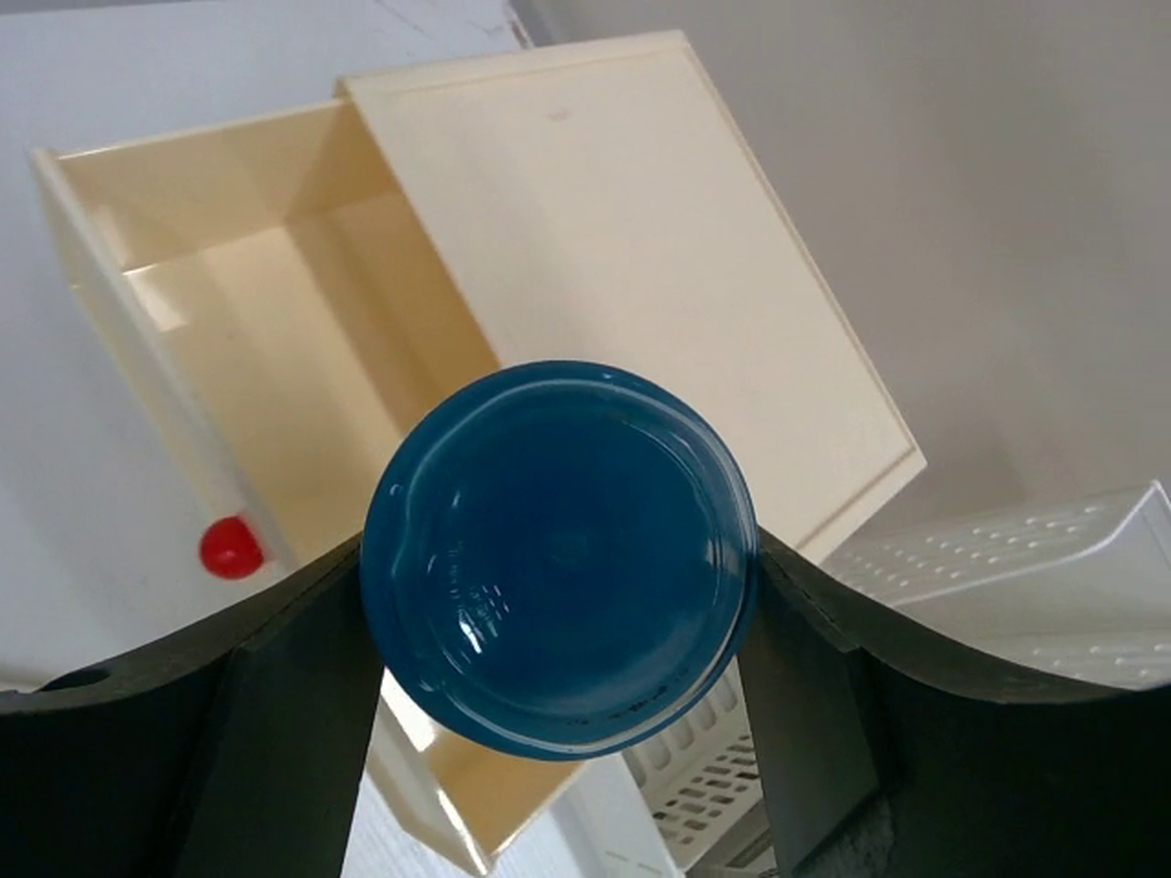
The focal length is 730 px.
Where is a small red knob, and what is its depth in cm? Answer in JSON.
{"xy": [229, 549], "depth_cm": 21.0}
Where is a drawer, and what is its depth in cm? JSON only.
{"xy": [299, 275], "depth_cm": 28.4}
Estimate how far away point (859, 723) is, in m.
0.073
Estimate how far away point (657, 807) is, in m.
0.457
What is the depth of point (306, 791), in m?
0.095
